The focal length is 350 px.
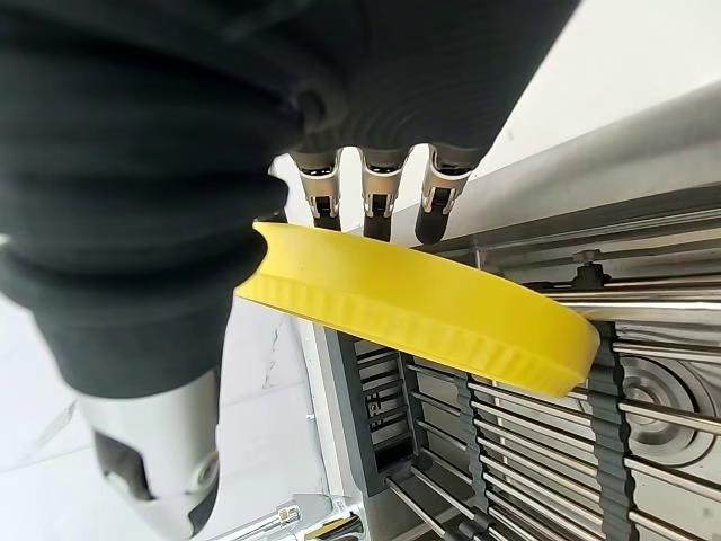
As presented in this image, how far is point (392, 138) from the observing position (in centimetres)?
8.1

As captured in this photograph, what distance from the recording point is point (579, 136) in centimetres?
11.8

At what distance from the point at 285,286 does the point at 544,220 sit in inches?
4.31

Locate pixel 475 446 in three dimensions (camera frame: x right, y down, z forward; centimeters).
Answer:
(11.1, 13.5, 30.2)

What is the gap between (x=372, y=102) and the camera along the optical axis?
70mm

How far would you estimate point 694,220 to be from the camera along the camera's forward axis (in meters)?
0.113

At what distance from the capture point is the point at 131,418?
0.066 meters

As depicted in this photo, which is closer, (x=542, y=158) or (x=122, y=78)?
(x=122, y=78)

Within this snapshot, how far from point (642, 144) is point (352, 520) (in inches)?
17.20

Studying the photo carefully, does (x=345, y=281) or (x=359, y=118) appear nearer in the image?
(x=359, y=118)

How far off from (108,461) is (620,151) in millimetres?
159

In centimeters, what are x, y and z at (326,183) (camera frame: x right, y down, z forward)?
(-0.7, -4.0, 13.5)

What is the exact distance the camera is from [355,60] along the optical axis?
0.196 feet

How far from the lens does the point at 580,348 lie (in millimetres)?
139

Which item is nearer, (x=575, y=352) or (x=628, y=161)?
(x=628, y=161)

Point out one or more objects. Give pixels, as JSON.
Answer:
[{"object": "plate", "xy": [429, 306]}]

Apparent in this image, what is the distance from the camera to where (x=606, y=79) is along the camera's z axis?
0.105m
